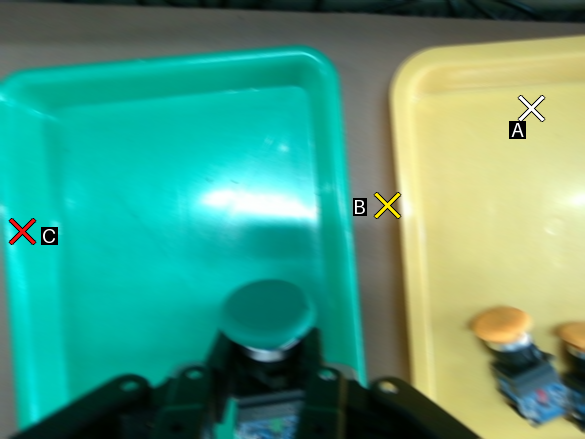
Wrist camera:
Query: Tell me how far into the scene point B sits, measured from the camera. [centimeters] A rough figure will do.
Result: 28 centimetres
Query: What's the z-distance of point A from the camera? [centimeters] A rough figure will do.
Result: 28 centimetres
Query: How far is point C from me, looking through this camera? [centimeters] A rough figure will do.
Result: 26 centimetres
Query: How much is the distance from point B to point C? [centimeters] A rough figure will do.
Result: 27 centimetres
